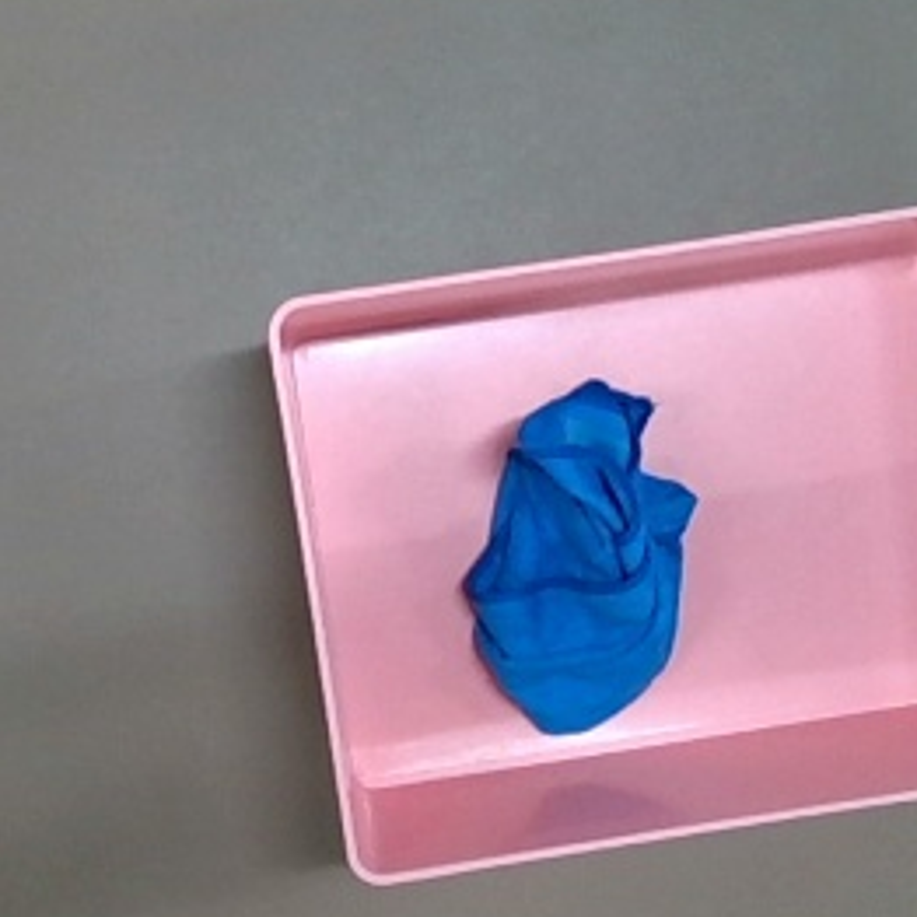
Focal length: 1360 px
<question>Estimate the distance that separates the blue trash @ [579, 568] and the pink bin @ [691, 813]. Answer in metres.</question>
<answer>0.12</answer>
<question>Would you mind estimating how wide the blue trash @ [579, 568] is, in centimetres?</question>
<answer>9</answer>
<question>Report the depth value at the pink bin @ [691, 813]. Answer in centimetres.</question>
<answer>58</answer>
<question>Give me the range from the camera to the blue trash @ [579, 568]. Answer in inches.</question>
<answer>24</answer>
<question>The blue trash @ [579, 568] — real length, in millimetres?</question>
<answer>159</answer>
